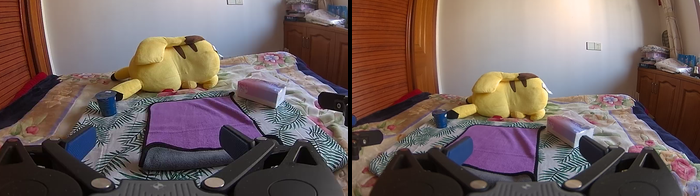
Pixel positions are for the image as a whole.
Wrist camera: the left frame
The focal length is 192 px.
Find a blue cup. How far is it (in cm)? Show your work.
Location: (106, 103)
Edge pixels: (105, 91), (106, 116)
Span in the image = sqrt((106 - 105)**2 + (116 - 91)**2) = 25 px
Actual span ~ 8.0 cm
Depth = focal length * actual span / span in the image = 192 * 8.0 / 25 = 61.4 cm
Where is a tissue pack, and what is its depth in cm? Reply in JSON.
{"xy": [261, 92], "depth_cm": 54.0}
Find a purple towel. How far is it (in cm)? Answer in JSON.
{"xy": [196, 123], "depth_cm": 49.2}
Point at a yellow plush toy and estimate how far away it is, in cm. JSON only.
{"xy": [172, 66], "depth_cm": 76.7}
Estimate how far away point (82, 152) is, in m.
0.112
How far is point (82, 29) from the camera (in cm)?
171.4
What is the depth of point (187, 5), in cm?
165.4
